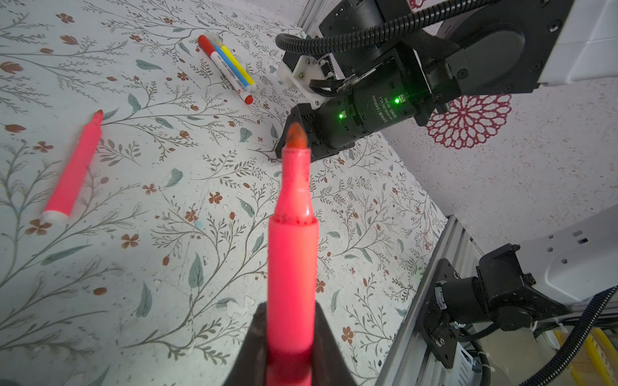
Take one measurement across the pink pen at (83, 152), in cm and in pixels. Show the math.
Physical span ≈ 11.9 cm
Edge pixels: (52, 222), (102, 111)
Span in pixels = √((102 - 52)² + (222 - 111)²) = 122 px
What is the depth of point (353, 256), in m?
0.338
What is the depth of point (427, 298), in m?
0.373
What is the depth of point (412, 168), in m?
0.650
